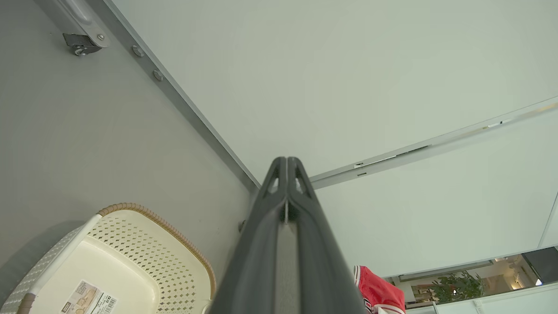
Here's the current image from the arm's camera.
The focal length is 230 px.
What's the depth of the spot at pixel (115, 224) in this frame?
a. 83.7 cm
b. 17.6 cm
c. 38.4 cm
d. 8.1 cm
c
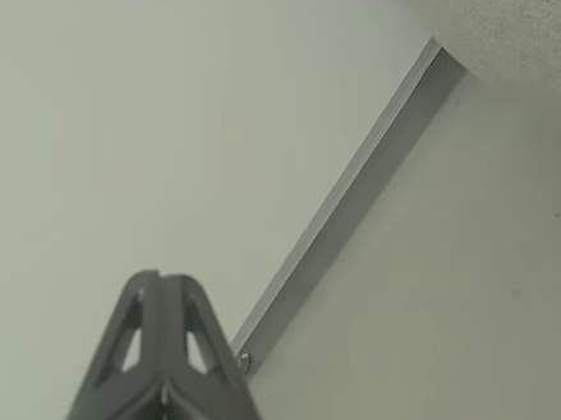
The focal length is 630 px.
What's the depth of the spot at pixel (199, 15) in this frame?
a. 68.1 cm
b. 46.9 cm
a
